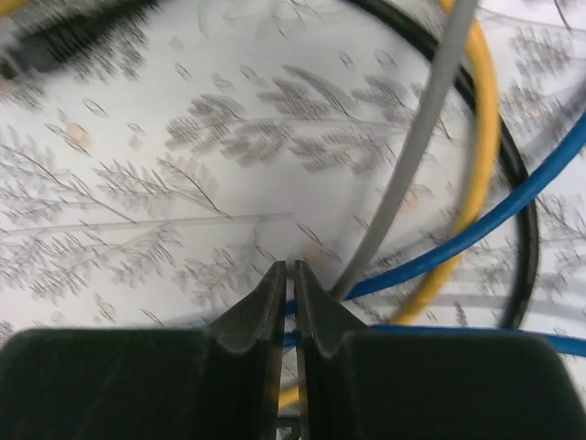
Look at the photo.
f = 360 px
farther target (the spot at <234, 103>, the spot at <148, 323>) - the spot at <148, 323>
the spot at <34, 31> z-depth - 0.125 m
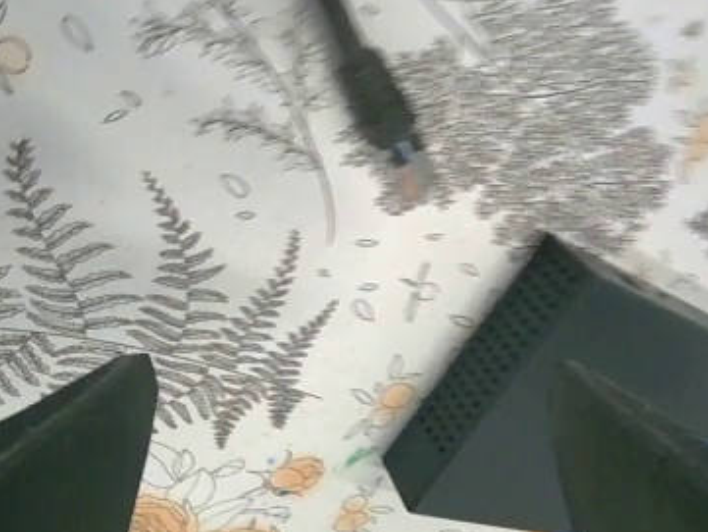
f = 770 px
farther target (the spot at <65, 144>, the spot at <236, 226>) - the spot at <236, 226>
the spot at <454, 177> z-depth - 0.218 m
